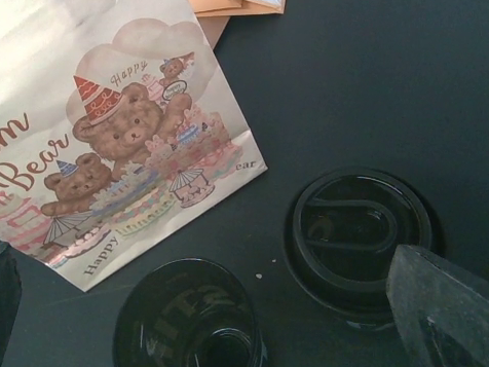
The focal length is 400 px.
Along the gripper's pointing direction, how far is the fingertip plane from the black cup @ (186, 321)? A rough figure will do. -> 130 millimetres
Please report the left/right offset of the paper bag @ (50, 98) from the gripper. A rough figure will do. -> 92 millimetres left
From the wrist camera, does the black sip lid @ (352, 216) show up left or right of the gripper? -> right
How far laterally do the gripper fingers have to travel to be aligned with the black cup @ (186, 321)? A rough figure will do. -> 9 millimetres left
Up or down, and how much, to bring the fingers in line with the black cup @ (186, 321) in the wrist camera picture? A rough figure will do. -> 184 millimetres down
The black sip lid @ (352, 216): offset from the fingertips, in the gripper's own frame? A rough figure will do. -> 84 millimetres right, 68 millimetres down, 107 millimetres forward
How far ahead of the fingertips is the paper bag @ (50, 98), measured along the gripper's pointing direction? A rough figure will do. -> 155 millimetres
